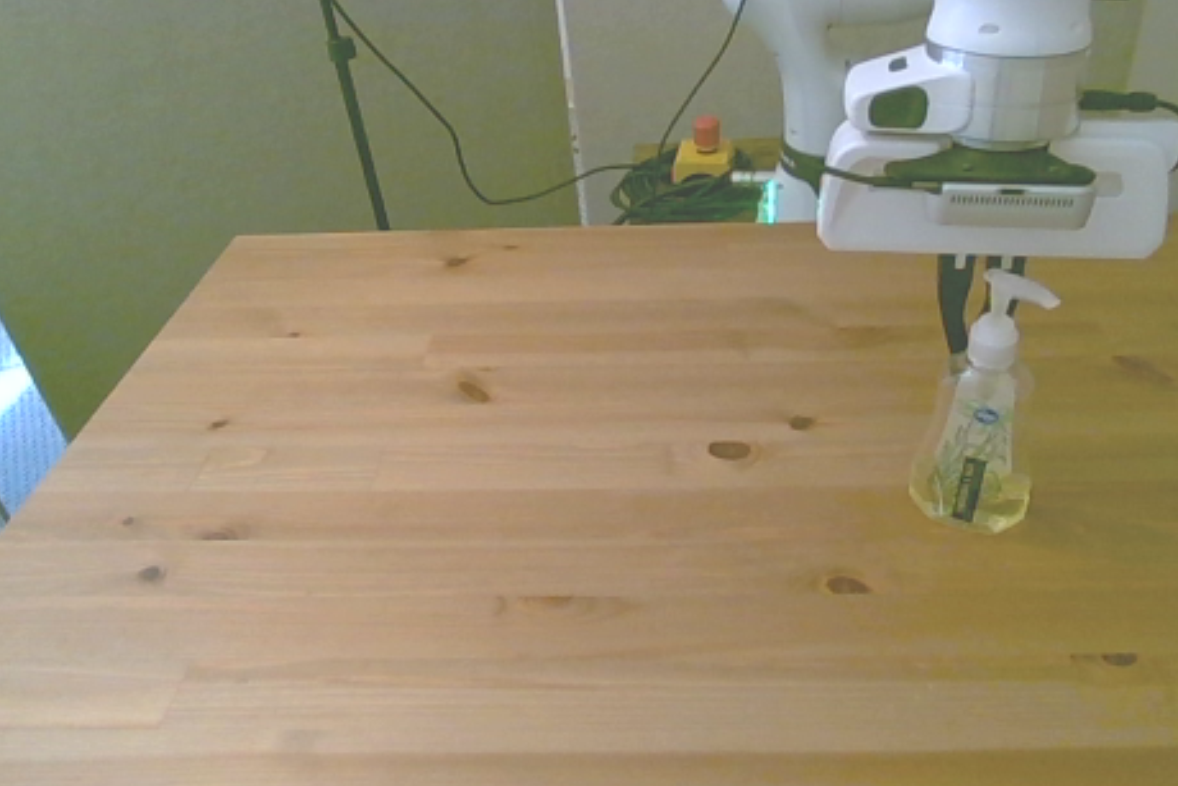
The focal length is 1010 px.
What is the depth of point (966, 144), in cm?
56.0
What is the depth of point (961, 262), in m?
0.607
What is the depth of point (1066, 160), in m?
0.562
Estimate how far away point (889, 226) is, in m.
0.594
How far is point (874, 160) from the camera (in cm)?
57.7
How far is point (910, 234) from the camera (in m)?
0.595
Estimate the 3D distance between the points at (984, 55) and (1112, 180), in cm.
11.1
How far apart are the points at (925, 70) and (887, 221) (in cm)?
9.1
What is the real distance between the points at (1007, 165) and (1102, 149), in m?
0.053
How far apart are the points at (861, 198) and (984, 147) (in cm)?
7.5
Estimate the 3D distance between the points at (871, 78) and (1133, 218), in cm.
16.8
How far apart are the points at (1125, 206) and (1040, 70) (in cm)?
10.6
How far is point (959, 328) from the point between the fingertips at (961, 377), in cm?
4.4
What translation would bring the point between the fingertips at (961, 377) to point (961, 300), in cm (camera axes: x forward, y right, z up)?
-3.8, -1.0, 5.0
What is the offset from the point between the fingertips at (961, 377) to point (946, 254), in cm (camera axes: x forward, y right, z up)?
-5.0, -2.3, 7.7
